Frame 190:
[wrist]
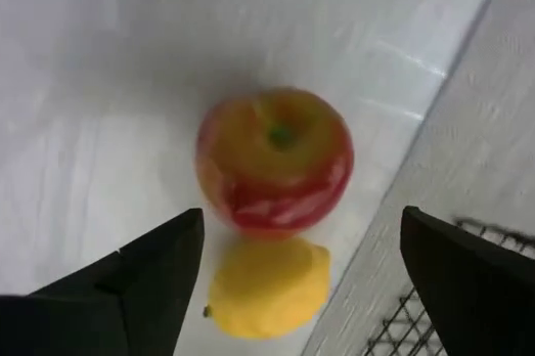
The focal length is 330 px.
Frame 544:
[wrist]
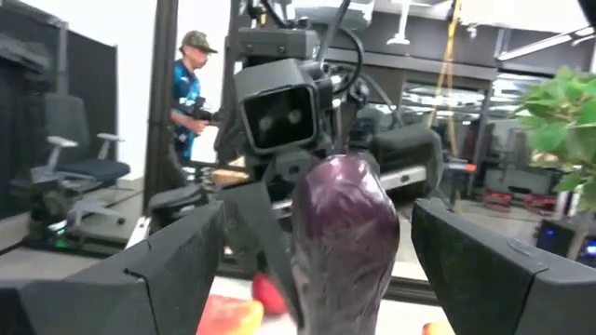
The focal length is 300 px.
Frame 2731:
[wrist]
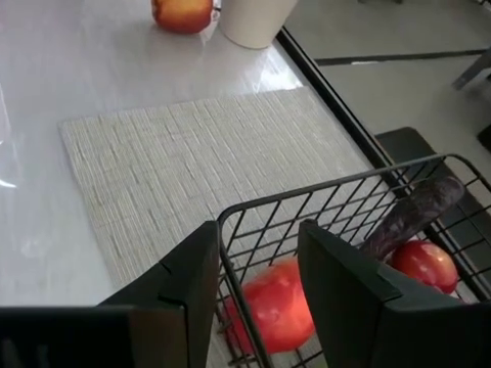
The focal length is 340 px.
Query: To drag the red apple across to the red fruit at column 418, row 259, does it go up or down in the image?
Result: Down
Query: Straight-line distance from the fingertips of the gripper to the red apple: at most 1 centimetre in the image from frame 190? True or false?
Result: False
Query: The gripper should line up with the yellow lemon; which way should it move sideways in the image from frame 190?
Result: Left
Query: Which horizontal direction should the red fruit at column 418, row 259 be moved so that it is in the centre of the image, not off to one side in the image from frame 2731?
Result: Left
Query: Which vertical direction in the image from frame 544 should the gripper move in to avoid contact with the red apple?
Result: Up
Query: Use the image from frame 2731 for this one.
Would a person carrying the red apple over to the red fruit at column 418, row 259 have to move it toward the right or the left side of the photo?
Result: Right
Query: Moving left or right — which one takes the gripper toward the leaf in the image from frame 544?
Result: Right
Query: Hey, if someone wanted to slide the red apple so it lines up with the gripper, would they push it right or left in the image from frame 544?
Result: Right
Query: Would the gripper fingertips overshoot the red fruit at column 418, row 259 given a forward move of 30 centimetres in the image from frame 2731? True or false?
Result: True
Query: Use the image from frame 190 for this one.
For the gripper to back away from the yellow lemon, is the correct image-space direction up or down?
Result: Up
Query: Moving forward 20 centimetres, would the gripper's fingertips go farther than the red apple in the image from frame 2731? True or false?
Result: False
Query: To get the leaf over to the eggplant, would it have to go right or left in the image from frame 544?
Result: Left
